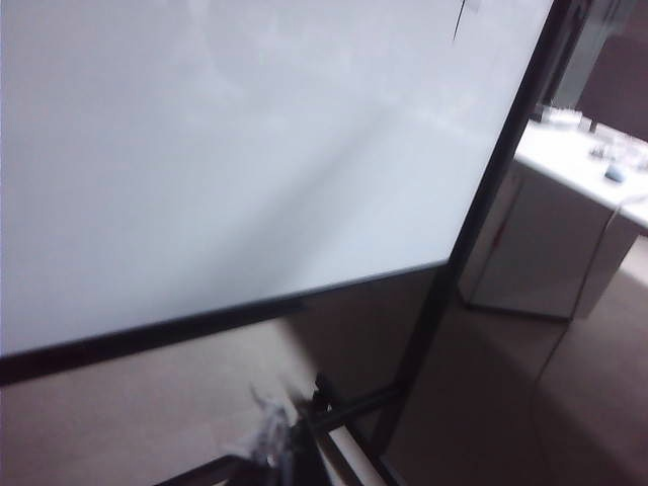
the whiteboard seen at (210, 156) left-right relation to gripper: left
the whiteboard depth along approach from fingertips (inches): 15.2
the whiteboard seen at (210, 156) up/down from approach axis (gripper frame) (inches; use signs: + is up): -2.7
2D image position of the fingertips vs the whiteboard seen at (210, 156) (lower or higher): lower
